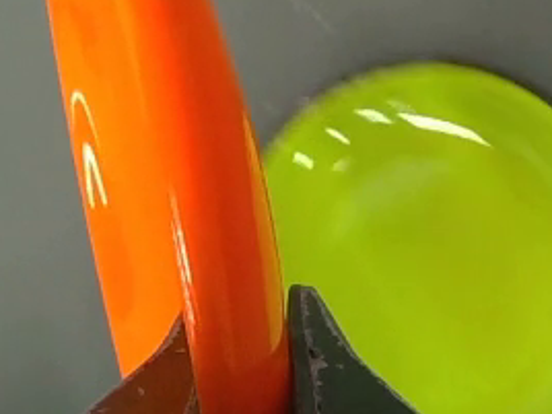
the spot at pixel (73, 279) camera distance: 15.7 in
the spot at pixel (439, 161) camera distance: 11.7 in
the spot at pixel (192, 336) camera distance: 3.6 in
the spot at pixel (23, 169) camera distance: 16.7 in
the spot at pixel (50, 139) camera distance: 16.4 in
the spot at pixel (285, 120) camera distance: 13.5 in
